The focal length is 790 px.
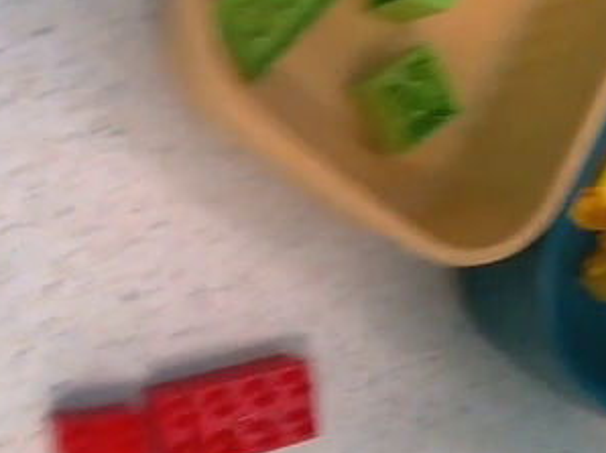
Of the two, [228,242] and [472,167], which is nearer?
[228,242]

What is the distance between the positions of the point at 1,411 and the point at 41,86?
0.113m

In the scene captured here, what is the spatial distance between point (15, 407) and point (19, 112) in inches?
4.00

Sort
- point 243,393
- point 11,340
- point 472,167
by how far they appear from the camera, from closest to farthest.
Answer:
point 11,340 → point 243,393 → point 472,167

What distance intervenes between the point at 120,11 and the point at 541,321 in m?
0.192

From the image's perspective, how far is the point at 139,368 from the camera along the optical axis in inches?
11.40

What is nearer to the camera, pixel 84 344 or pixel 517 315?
pixel 84 344

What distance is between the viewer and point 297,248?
32.1cm

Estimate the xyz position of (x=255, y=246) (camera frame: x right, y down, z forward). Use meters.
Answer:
(-0.019, 0.008, 0.312)

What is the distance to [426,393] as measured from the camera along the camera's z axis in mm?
354

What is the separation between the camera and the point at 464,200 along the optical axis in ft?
1.100

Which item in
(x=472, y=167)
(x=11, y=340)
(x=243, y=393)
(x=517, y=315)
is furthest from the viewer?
(x=472, y=167)

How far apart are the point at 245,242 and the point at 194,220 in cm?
2.3

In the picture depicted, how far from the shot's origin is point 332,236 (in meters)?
0.329

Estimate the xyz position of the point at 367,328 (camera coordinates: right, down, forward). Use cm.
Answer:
(2.7, 4.4, 33.8)

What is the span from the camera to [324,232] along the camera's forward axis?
32.7 centimetres

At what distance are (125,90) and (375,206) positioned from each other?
0.330 feet

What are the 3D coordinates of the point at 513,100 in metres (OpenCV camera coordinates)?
(0.090, -0.053, 0.349)

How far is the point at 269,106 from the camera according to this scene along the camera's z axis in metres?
0.310

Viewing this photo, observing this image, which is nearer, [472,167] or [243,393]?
[243,393]

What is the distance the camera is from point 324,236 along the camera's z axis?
12.88 inches

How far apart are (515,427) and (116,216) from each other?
219mm

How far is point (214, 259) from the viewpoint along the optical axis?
0.304m
